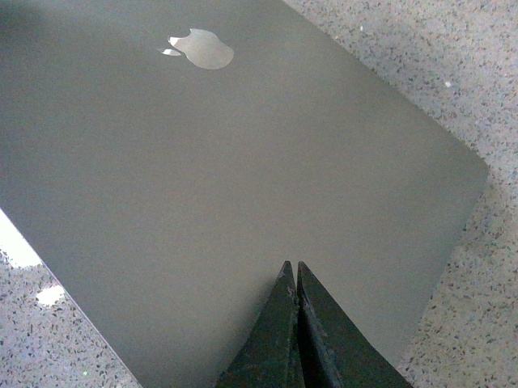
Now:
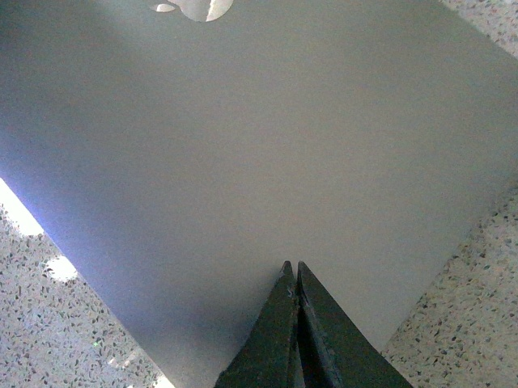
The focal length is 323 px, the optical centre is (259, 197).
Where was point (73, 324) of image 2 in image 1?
[79, 359]
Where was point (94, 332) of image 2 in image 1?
[98, 366]
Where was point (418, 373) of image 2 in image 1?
out of view
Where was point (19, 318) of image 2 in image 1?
[30, 354]
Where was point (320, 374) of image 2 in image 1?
on the gripper
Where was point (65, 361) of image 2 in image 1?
out of view
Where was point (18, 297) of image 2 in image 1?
[29, 335]
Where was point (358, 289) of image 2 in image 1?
hidden
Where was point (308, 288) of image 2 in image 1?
on the gripper
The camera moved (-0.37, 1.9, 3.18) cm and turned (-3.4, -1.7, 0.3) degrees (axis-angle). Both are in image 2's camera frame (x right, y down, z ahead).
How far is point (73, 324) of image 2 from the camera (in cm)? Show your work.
Match in image 1: (79, 359)
Lens distortion: small
Corrected for the turn = (79, 359) rotated by (3.4, 1.7, -0.3) degrees = (97, 334)
Parallax in x = 97 - 73 = 24 px
Pixels from centre = 97 - 259 = -162 px
Depth = (focal length * move right - pixels from centre * move ahead) / parallax = (323 * (-0.37) - (-162) * 3.18) / 24 = (-119.51 - (-515.16)) / 24 = 395.65 / 24 = 16.5 cm
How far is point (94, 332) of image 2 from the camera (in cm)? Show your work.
Match in image 1: (98, 366)
Lens distortion: small
Corrected for the turn = (98, 366) rotated by (3.4, 1.7, -0.3) degrees = (115, 341)
Parallax in x = 115 - 94 = 21 px
Pixels from centre = 115 - 259 = -144 px
Depth = (focal length * move right - pixels from centre * move ahead) / parallax = (323 * (-0.37) - (-144) * 3.18) / 21 = (-119.51 - (-457.92)) / 21 = 338.41 / 21 = 16.1 cm
